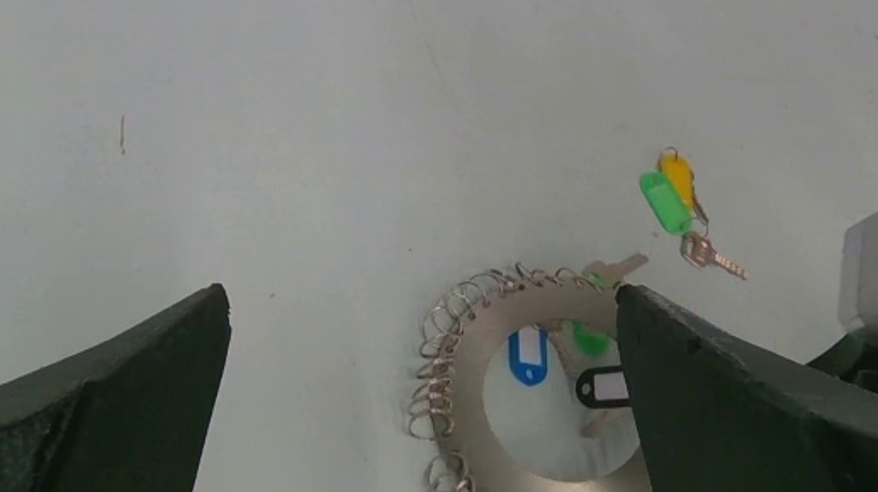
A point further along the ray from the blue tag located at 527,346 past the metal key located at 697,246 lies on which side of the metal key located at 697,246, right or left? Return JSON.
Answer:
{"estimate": "right"}
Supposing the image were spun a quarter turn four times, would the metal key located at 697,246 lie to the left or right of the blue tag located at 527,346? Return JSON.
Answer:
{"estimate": "right"}
